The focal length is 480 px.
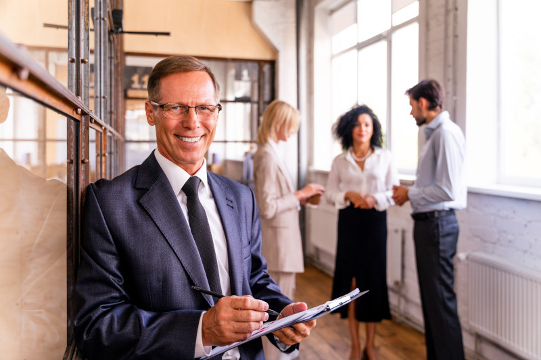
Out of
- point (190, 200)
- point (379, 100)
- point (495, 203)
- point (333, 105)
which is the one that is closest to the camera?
point (190, 200)

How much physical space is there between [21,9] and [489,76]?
3.38 meters

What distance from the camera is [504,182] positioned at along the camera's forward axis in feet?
10.9

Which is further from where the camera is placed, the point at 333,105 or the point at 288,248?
the point at 333,105

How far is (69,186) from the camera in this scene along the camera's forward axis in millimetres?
1016

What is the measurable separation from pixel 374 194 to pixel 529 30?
145 cm

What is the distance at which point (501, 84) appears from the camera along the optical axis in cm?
336

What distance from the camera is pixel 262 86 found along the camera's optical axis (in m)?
6.52

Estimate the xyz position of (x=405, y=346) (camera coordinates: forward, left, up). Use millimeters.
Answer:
(3557, -1000, -1233)

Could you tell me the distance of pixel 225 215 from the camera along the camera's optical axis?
4.44 ft

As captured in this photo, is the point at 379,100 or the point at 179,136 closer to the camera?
the point at 179,136

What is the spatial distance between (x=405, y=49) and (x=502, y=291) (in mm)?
2542

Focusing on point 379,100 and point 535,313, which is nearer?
point 535,313

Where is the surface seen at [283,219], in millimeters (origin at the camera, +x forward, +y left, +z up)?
(3217, -84, -263)

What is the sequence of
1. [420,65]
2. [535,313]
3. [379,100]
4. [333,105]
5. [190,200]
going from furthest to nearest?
[333,105] → [379,100] → [420,65] → [535,313] → [190,200]

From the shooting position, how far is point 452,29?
3.43m

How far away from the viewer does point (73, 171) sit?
104 centimetres

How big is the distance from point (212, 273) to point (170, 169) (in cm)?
31

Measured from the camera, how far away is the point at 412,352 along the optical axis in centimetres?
342

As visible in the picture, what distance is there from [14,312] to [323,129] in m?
6.00

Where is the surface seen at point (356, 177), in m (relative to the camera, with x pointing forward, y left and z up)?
(3.51, -0.63, 0.01)

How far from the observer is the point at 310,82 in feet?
21.4

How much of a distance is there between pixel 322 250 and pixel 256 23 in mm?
3069
